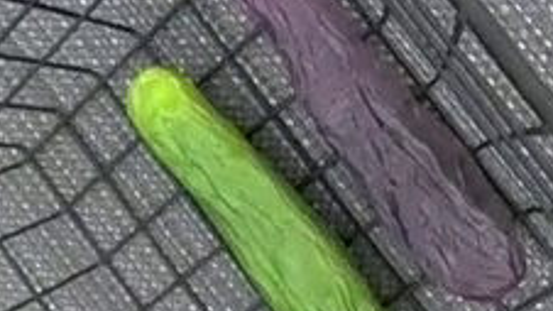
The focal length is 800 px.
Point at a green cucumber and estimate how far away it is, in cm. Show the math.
Pixel: (285, 246)
Endpoints: (252, 280), (323, 228)
Size in pixels = √((323 − 252)² + (280 − 228)²) = 88 px
Actual size ≈ 3.2 cm
Distance = focal length × actual size / size in pixels = 800 × 3.2 / 88 = 29.1 cm
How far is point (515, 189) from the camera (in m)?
0.283
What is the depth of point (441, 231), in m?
0.264
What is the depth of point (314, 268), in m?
0.286
